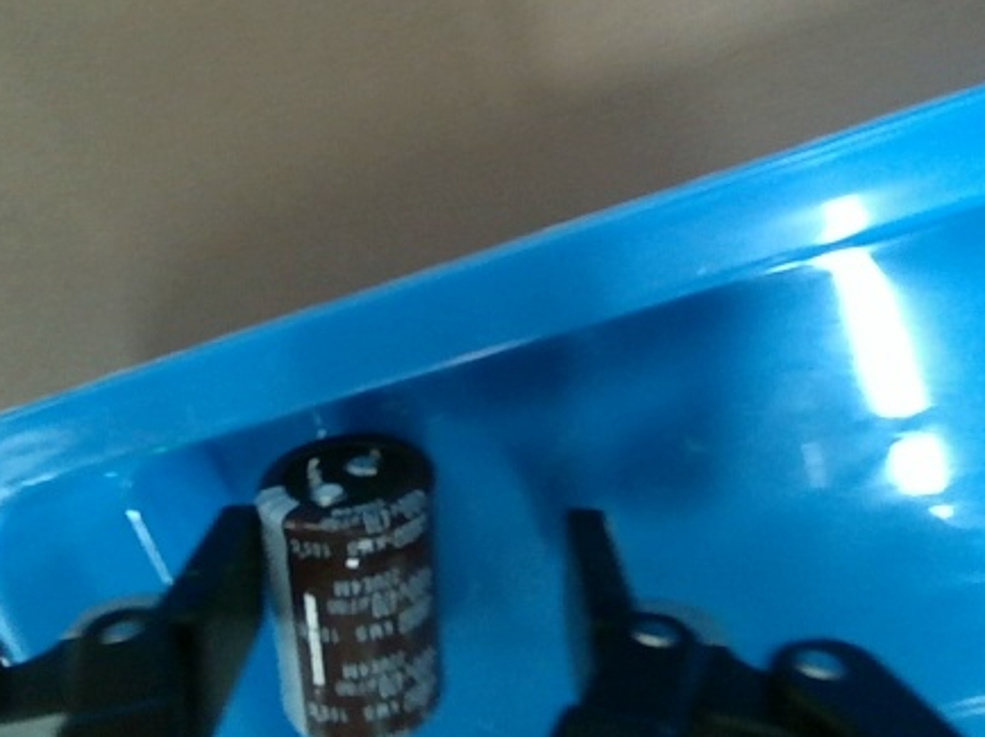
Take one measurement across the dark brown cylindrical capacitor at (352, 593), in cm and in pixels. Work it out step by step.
Real span: about 2.7 cm
Edges: (274, 596), (435, 590)
Span in the image = sqrt((435 - 274)^2 + (596 - 590)^2) = 161 px
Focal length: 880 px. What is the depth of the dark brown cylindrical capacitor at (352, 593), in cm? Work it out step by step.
Distance = focal length * real span / span in the image = 880 * 2.7 / 161 = 14.8 cm
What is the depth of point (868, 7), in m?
0.13
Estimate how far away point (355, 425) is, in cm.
16.0
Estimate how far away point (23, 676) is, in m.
0.11
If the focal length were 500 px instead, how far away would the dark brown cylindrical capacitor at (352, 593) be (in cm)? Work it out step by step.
Distance = focal length * real span / span in the image = 500 * 2.7 / 161 = 8.4 cm
